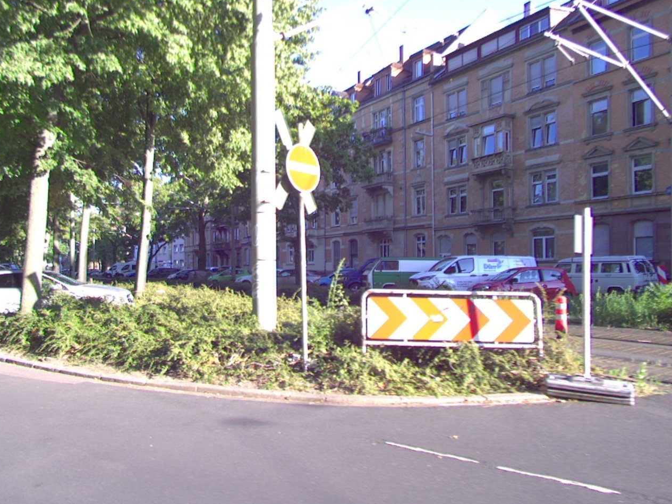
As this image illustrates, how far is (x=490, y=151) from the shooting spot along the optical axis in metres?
37.3

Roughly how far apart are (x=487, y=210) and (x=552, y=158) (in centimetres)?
559

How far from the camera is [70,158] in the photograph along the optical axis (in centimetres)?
978

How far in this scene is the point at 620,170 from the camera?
3125 centimetres

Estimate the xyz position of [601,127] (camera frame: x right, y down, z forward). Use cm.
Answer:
(1524, -702, 3255)

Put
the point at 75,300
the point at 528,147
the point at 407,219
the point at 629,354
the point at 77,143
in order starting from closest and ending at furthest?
the point at 629,354 < the point at 75,300 < the point at 77,143 < the point at 528,147 < the point at 407,219

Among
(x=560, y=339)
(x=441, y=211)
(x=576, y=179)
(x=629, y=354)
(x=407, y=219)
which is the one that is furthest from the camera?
(x=407, y=219)

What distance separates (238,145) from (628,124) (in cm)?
2691

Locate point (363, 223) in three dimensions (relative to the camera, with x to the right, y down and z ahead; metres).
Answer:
(2.41, -2.55, 50.22)

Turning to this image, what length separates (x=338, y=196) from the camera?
31776mm

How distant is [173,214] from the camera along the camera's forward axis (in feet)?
147

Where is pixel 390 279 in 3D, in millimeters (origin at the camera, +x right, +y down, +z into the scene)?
(2332, 1185, 23602)

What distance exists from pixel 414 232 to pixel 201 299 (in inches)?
1412

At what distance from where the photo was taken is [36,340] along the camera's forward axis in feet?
28.2

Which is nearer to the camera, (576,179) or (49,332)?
(49,332)

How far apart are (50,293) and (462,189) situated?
34.4 metres

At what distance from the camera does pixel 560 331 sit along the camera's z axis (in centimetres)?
676

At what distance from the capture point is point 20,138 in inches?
387

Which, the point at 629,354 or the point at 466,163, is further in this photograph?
the point at 466,163

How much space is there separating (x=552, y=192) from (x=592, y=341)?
31.6 meters

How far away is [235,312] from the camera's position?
8.76 metres

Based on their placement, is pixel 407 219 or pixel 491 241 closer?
pixel 491 241

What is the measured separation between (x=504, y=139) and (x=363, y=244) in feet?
56.8
